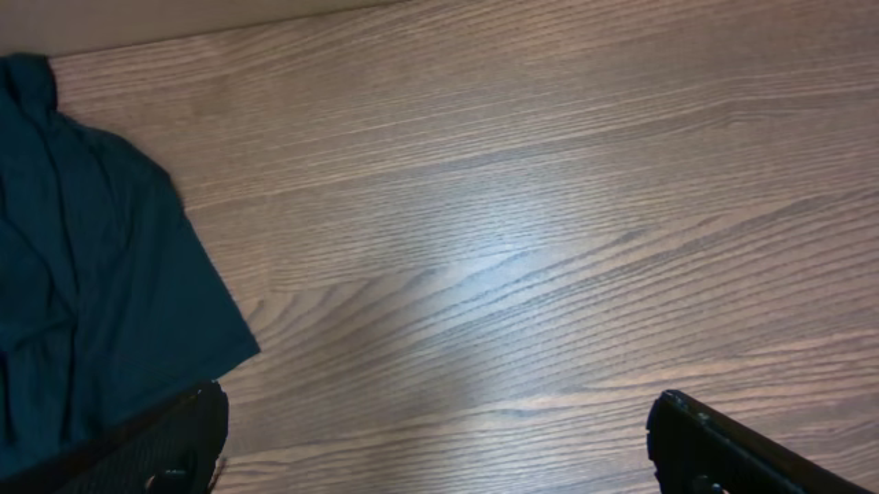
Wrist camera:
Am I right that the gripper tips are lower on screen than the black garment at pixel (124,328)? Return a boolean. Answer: True
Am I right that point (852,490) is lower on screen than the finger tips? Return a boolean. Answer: True
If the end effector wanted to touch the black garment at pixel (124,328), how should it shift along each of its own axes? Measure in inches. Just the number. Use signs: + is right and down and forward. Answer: -10.3, 5.8, 8.9
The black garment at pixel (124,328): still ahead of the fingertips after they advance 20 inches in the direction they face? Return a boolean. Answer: False
